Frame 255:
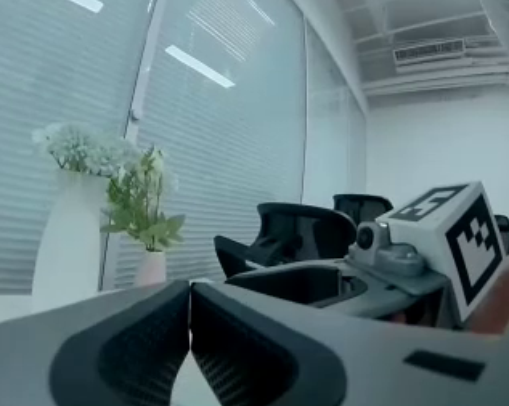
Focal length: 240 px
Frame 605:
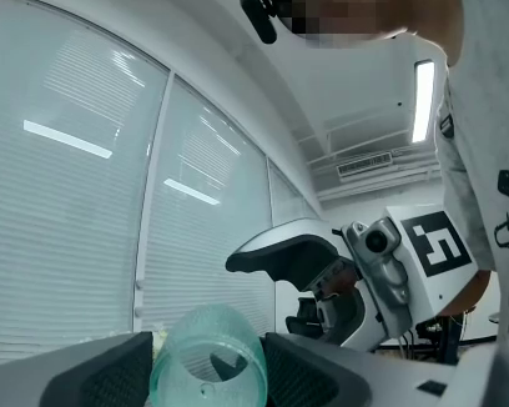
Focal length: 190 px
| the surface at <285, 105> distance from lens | 2797mm |
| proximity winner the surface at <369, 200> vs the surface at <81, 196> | the surface at <81, 196> |
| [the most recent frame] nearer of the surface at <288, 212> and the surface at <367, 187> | the surface at <288, 212> |
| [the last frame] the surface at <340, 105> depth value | 2670mm |
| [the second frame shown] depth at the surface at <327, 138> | 3202mm |
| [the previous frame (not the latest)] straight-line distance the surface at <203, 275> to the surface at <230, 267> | 164mm |
